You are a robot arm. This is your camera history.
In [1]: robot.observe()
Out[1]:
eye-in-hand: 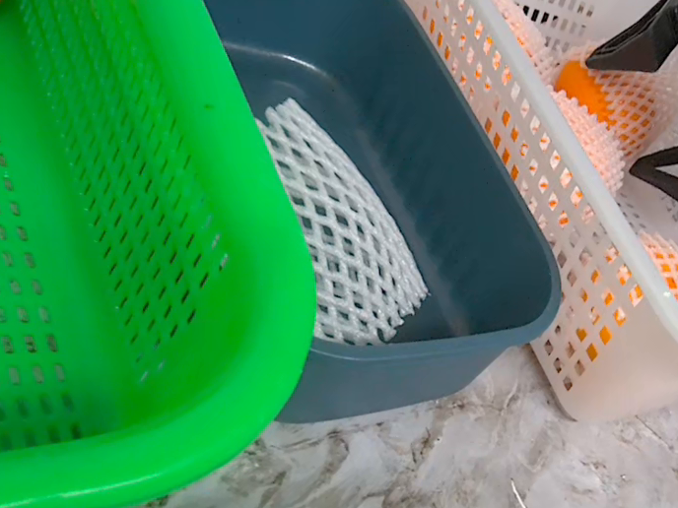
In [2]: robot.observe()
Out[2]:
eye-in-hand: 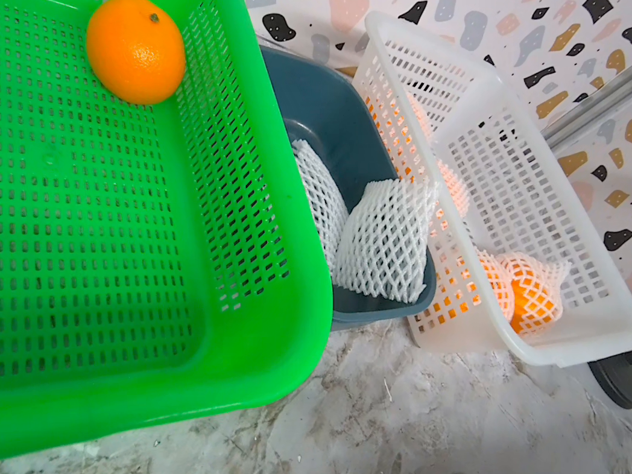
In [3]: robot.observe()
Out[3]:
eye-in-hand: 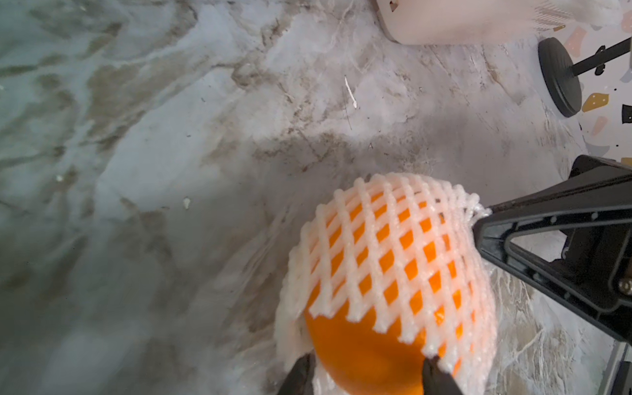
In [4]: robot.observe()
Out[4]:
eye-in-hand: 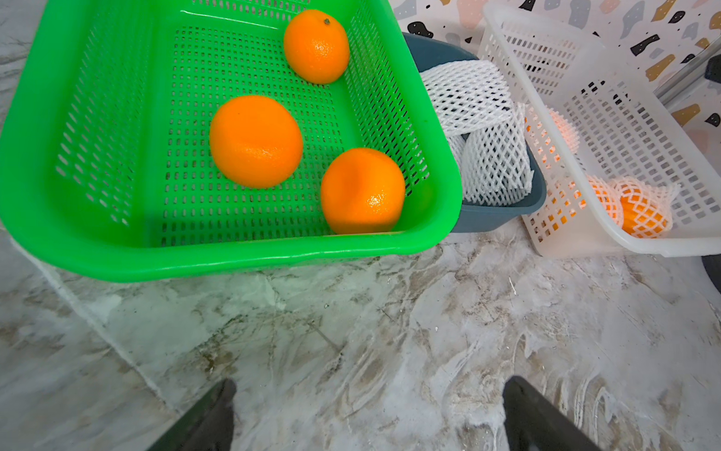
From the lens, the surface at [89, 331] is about 8 inches away.
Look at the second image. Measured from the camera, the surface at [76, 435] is 5 inches away.
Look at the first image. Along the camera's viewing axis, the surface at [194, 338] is 8 inches out.
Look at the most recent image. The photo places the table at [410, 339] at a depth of 11 inches.
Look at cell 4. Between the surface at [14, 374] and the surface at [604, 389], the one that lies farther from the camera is the surface at [604, 389].
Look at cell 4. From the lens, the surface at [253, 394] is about 9 inches away.
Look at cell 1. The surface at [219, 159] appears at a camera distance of 8 inches.
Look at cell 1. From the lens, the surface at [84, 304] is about 10 inches away.
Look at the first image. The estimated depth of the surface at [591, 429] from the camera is 13 inches.
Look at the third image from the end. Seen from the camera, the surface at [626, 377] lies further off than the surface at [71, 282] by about 14 inches.
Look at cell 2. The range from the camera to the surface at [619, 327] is 17 inches.
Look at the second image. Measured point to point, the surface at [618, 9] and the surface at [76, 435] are 30 inches apart.
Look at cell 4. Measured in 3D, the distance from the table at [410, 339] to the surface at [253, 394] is 5 inches.
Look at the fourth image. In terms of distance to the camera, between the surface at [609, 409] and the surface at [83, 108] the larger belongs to the surface at [609, 409].
